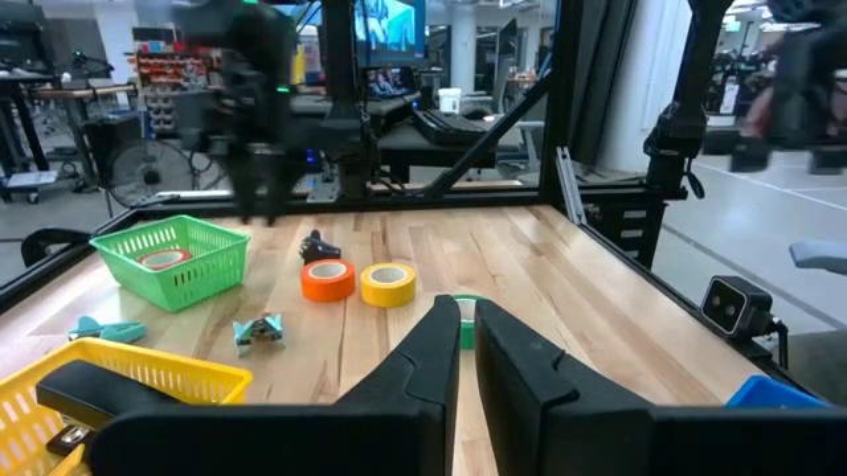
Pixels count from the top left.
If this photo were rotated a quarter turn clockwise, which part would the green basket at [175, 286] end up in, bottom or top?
Top.
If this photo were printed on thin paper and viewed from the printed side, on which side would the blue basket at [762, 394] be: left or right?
Right.
